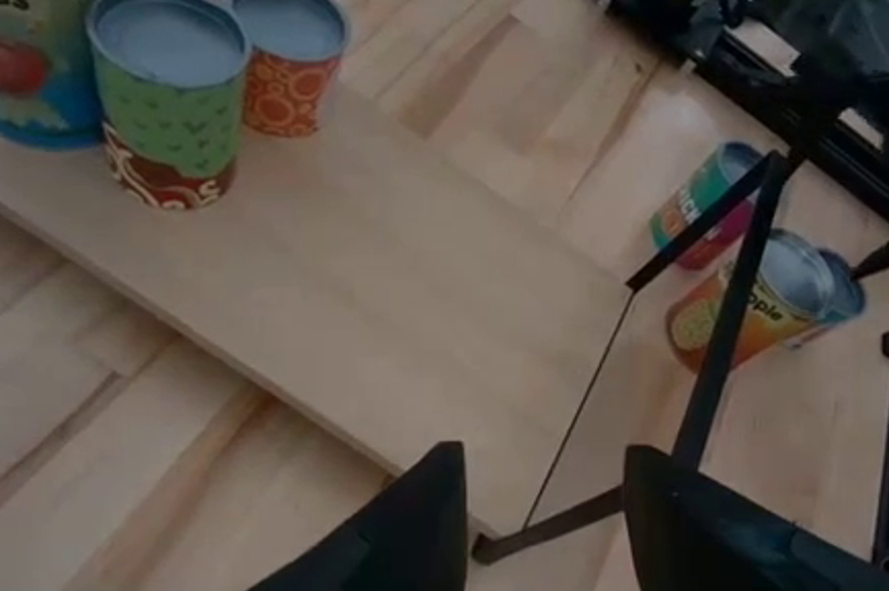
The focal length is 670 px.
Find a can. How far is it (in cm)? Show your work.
Location: (171, 48)
Endpoints: (101, 98), (241, 98)
Apparent span = 241 - 101 = 140 px
Actual span ~ 5.8 cm
Depth = focal length * actual span / apparent span = 670 * 5.8 / 140 = 27.8 cm
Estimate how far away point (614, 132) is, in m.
0.594
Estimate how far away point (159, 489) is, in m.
0.322
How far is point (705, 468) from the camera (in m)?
0.464
